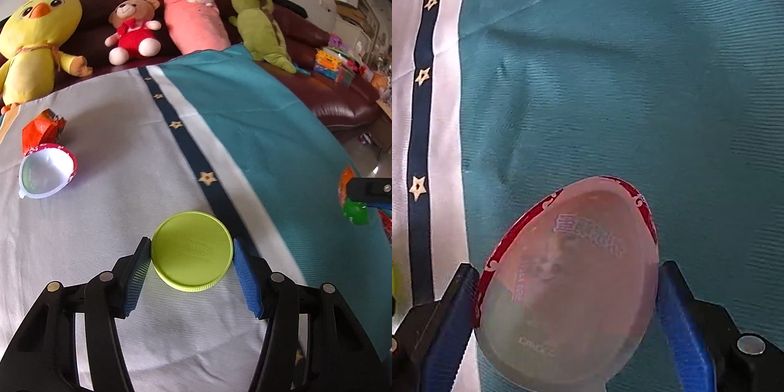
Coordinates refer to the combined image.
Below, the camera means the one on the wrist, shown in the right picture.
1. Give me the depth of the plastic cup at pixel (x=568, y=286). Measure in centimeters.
About 11.0 cm from the camera.
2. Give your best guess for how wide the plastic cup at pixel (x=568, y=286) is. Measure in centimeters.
Probably around 5.3 cm.
